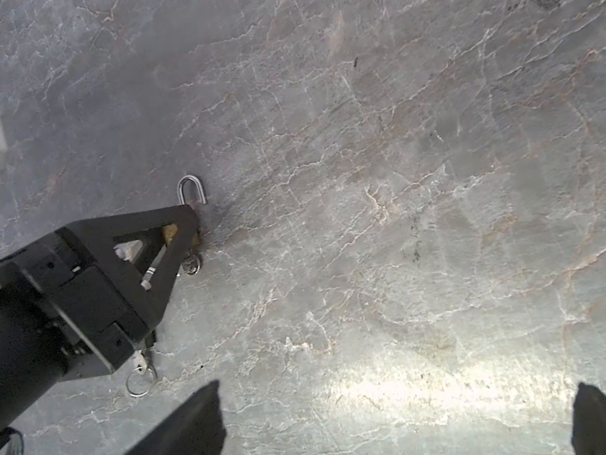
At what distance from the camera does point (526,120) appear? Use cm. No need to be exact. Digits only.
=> 17
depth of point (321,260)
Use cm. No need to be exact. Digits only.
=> 25
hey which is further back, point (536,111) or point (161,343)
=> point (161,343)
